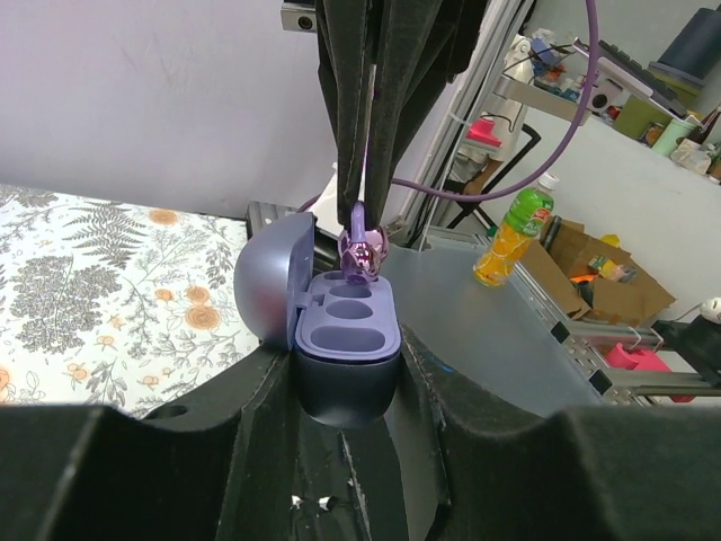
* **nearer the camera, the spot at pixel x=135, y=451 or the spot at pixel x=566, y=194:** the spot at pixel x=135, y=451
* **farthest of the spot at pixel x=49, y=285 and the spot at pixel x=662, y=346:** the spot at pixel x=662, y=346
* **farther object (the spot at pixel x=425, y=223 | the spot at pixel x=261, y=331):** the spot at pixel x=425, y=223
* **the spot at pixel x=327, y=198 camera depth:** 18 inches
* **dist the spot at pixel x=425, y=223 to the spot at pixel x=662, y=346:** 20 inches
